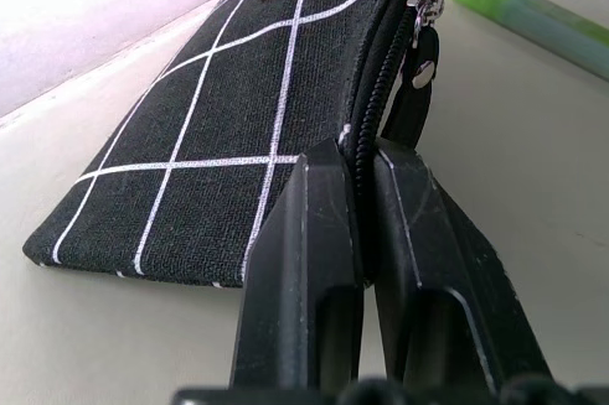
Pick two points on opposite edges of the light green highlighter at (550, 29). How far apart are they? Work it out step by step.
Physical size: about 2.4 cm
Edges: (542, 47), (562, 7)
Size in the image = sqrt((562 - 542)^2 + (47 - 7)^2) = 45 px
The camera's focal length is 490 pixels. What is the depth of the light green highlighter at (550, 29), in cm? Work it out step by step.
Distance from the camera = focal length * physical size / size in the image = 490 * 2.4 / 45 = 26.1 cm
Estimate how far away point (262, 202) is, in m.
0.12
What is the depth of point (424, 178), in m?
0.08
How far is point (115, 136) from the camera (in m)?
0.18
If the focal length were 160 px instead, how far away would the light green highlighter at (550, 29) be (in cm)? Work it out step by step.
Distance from the camera = focal length * physical size / size in the image = 160 * 2.4 / 45 = 8.5 cm
